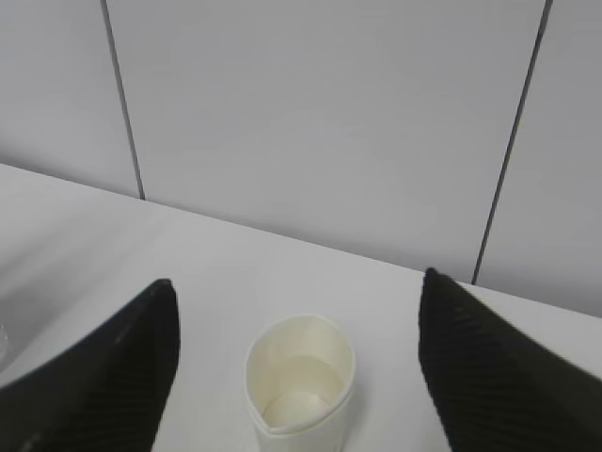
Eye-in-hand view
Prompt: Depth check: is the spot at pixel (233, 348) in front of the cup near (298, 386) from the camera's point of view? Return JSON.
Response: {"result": false}

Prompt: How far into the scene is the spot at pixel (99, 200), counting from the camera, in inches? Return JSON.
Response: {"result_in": 23.2}

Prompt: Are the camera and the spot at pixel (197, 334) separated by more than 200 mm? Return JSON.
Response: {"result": true}

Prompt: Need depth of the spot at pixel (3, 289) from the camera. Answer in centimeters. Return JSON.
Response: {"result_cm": 45.7}

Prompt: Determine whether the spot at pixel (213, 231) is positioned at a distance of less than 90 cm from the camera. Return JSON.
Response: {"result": true}

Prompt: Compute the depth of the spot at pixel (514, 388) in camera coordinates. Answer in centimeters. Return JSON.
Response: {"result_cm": 7.7}

